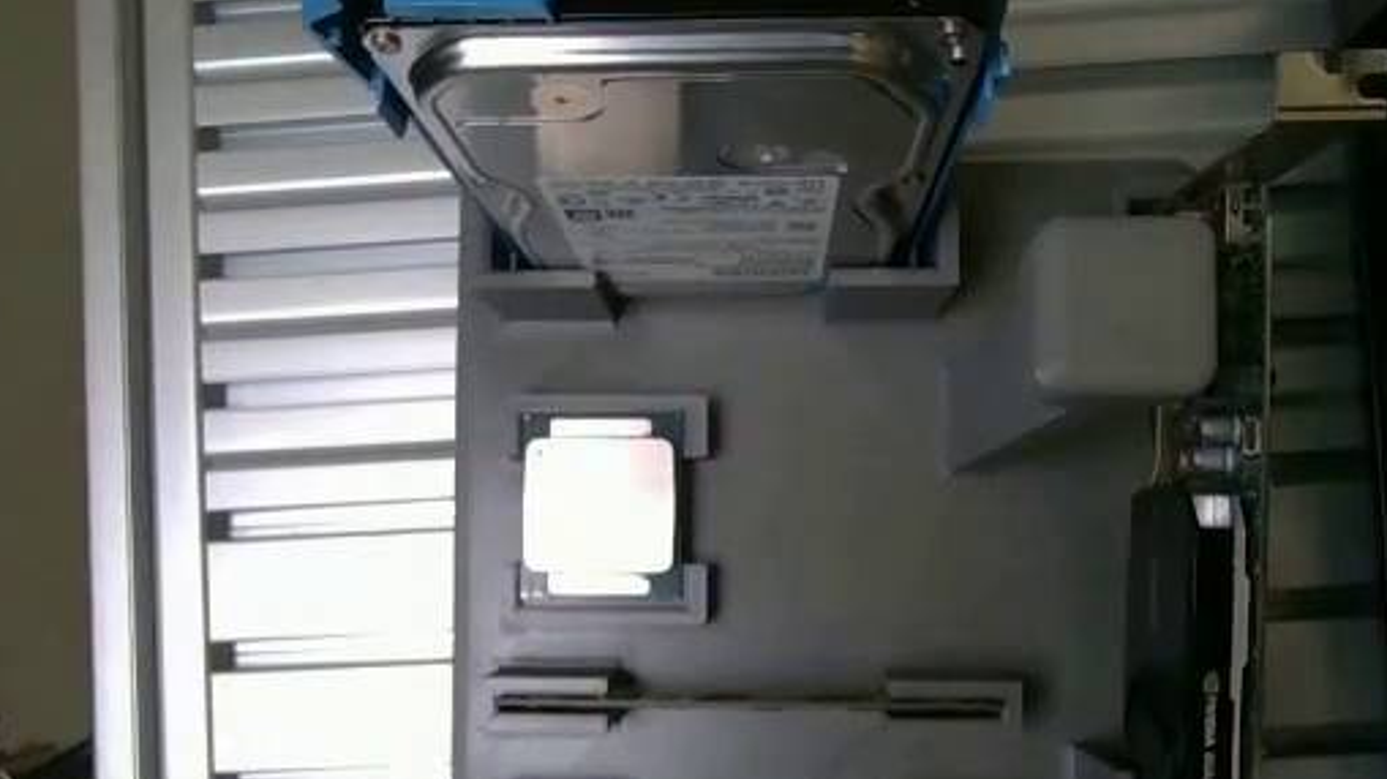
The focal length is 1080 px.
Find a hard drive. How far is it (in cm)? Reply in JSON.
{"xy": [671, 99], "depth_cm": 18.1}
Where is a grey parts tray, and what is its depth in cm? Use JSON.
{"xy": [884, 685], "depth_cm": 30.4}
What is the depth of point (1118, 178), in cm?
31.4
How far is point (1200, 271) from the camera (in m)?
0.169
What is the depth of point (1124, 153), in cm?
31.8
